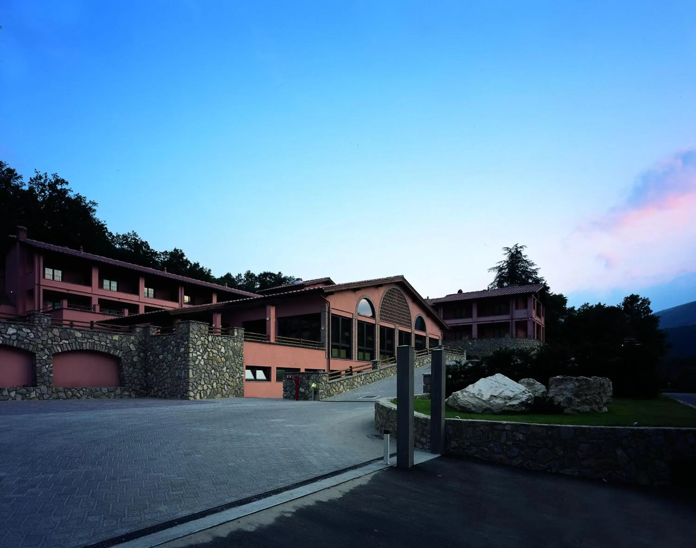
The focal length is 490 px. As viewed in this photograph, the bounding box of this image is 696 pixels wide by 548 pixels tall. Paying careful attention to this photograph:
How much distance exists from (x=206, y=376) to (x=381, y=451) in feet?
49.5

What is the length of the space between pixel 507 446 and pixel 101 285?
1451 inches

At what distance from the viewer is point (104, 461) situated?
793cm

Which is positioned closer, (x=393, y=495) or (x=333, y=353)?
(x=393, y=495)

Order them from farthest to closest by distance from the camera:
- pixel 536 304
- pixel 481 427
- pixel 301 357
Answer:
pixel 536 304
pixel 301 357
pixel 481 427

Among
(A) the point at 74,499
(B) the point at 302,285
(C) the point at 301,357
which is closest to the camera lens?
(A) the point at 74,499

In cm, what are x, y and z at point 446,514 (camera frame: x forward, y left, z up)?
(627, -126, -309)

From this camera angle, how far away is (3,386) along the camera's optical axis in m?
20.9

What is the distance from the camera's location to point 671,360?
141 feet

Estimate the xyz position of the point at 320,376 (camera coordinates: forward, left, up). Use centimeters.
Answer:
(2362, 132, -497)

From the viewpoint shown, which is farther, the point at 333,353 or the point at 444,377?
the point at 333,353

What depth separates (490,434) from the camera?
9.53 metres

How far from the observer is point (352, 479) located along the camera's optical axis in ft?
24.6

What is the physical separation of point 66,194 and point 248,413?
54110 millimetres

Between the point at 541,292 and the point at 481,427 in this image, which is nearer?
the point at 481,427

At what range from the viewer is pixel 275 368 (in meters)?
27.5

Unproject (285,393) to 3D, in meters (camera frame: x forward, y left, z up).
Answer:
(24.33, 3.12, -5.98)

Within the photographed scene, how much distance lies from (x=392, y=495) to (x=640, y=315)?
63.9 metres

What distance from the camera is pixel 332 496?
21.6 feet

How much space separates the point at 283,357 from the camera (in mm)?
28016

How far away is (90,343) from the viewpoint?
76.3 feet

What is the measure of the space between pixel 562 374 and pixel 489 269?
64.3m

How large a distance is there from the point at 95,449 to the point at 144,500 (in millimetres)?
3452
